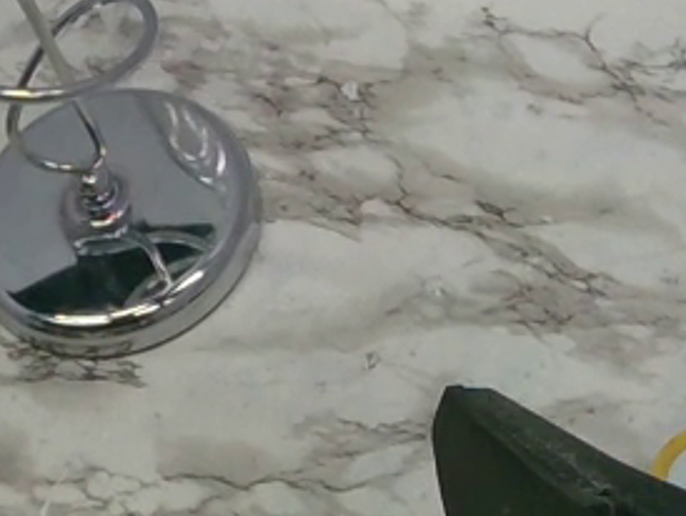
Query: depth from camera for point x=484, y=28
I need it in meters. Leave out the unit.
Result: 0.53
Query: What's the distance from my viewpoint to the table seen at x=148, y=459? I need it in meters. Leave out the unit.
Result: 0.42
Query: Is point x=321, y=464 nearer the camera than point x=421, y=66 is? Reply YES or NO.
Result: YES.
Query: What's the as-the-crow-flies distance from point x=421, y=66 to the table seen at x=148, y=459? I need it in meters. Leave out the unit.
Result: 0.24
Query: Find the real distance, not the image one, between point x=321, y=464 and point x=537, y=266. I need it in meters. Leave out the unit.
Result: 0.13
